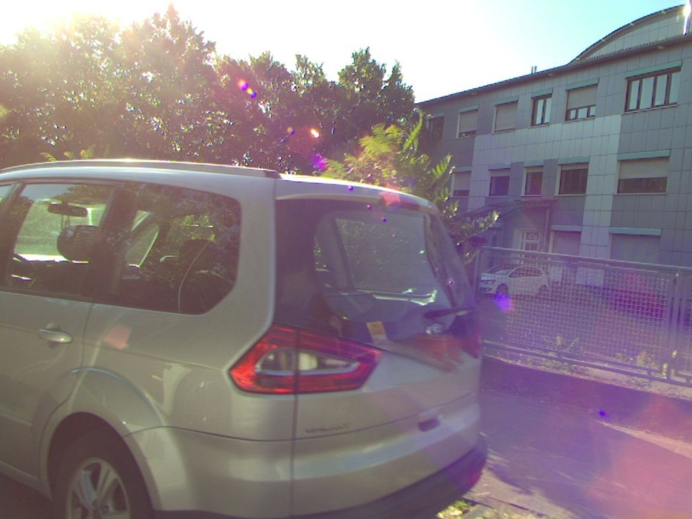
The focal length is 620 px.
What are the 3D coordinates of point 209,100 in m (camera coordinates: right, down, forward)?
(-6.59, -7.48, 31.52)

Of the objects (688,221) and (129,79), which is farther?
(129,79)

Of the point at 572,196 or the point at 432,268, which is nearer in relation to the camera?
the point at 432,268

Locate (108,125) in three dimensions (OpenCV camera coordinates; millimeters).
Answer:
(-11357, -6276, 31787)

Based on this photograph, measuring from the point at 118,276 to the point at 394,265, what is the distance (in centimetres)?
109

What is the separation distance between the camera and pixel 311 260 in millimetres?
2397

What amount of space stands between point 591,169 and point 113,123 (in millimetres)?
23470

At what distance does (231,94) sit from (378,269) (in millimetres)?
33194

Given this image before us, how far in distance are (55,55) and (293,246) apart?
1257 inches

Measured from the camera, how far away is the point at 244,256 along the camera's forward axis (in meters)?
2.31

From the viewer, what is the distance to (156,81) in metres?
32.6

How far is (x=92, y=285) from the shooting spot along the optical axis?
2735mm

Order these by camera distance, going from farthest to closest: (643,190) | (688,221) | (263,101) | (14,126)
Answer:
(263,101)
(14,126)
(643,190)
(688,221)

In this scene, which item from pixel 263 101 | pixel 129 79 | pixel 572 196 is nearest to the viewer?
pixel 572 196

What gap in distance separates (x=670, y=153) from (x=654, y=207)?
2112 mm

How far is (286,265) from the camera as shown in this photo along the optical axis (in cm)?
228

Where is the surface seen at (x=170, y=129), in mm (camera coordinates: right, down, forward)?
(-8317, -5986, 31086)

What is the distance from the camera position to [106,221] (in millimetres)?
2815

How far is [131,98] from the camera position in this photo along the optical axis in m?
30.8

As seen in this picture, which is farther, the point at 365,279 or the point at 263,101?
the point at 263,101

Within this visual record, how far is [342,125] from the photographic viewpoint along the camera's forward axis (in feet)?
117

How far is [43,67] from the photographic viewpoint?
30.0 metres

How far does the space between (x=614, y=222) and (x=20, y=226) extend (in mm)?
25719
